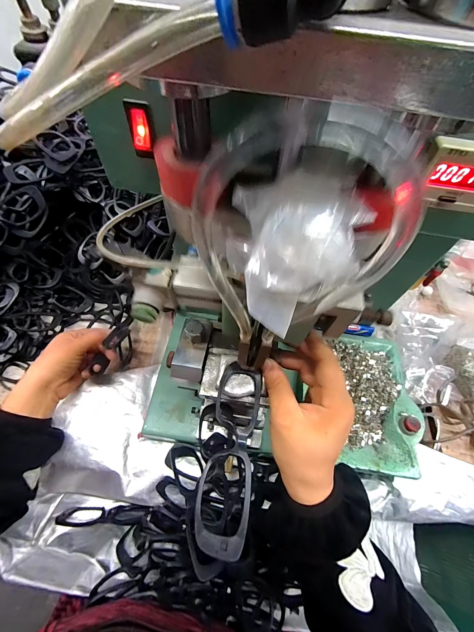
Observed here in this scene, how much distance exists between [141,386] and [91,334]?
0.116 metres

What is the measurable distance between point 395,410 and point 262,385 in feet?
0.825

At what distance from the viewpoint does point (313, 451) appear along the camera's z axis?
0.217 meters

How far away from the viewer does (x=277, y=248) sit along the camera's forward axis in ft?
0.372

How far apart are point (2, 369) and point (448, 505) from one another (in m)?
0.747

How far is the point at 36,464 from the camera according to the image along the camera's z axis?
332 millimetres

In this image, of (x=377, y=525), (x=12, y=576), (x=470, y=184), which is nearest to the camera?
(x=470, y=184)

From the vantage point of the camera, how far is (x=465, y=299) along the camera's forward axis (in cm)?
62.3

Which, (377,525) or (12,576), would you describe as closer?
(12,576)

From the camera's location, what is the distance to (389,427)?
0.381 metres

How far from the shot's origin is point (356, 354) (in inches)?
16.89

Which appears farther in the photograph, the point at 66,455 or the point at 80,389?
the point at 80,389

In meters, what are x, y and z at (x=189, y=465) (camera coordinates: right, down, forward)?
(-0.070, 0.220, 0.394)

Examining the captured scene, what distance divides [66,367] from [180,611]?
311mm

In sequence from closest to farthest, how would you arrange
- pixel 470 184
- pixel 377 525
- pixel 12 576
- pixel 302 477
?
pixel 470 184, pixel 302 477, pixel 12 576, pixel 377 525

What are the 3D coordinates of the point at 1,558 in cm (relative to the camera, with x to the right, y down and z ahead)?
(-32.1, 33.1, 36.6)

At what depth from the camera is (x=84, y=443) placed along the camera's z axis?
1.276 ft

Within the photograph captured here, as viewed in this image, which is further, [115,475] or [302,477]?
[115,475]

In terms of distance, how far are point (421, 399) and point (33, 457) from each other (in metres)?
0.599

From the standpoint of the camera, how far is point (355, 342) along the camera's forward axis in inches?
17.40

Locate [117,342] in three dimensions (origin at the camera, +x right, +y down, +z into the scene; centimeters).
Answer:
(-18.3, 4.0, 40.9)

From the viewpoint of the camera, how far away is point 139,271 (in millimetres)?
207

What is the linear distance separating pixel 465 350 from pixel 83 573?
27.98 inches
